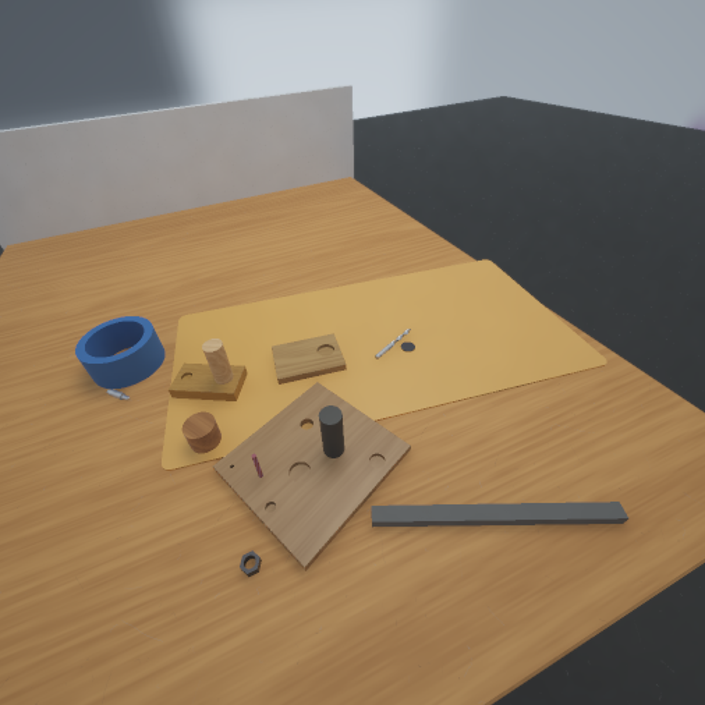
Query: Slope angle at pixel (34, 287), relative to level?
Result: ~0°
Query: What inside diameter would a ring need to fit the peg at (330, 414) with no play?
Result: ~2.3 centimeters
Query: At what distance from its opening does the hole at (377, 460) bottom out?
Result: ~0.4 centimeters
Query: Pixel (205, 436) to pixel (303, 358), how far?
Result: ~16.3 centimeters
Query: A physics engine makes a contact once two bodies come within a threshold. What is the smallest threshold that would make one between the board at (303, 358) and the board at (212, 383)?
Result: ~3.8 centimeters
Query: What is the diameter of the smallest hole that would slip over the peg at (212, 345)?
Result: ~2.4 centimeters
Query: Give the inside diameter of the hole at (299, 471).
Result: ~2.3 centimeters
